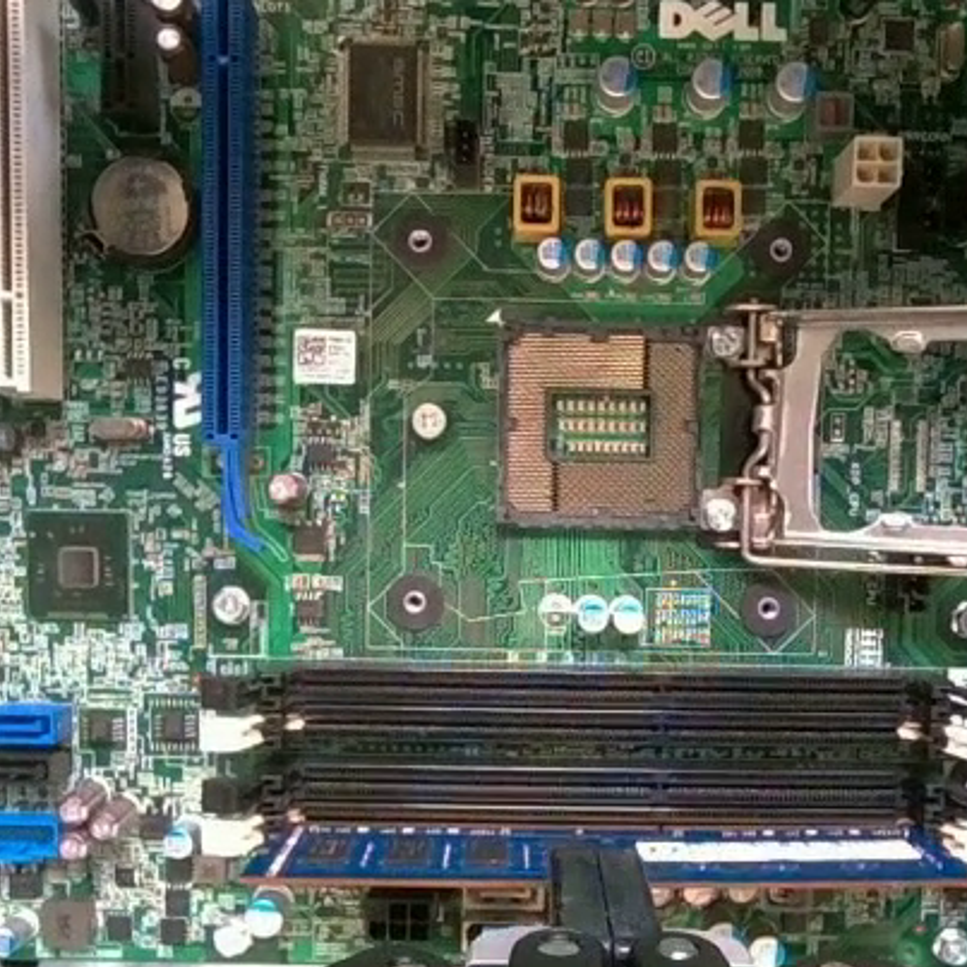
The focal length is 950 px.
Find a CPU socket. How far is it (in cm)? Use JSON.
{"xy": [593, 425], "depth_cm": 19.9}
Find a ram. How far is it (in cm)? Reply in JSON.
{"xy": [435, 850], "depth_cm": 18.6}
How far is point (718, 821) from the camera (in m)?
0.198
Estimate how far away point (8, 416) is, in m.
0.199
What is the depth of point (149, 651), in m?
0.204
